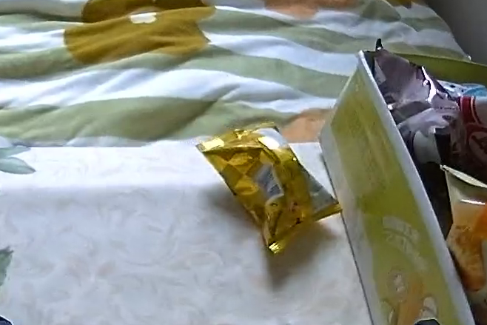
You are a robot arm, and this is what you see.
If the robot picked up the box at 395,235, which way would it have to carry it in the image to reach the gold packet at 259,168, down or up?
Up
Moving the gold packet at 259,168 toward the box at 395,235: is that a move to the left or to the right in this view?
Right
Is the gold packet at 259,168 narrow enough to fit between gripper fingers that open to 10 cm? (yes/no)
Yes
